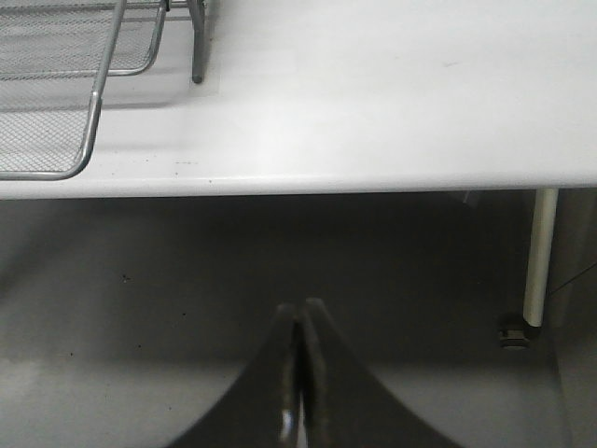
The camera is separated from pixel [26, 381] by 108 centimeters.
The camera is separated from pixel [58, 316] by 114 centimeters.
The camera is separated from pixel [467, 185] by 39 centimeters.
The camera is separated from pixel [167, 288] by 114 centimeters.
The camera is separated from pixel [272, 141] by 42 centimeters.
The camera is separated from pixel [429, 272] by 109 centimeters.
